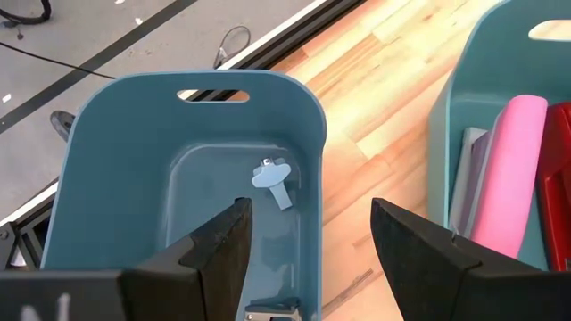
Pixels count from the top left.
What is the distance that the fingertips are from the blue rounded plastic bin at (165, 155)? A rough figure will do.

0.24 m

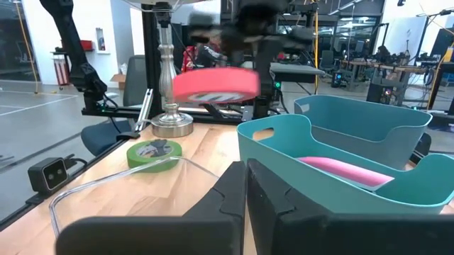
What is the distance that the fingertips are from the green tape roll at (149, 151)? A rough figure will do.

0.44 m

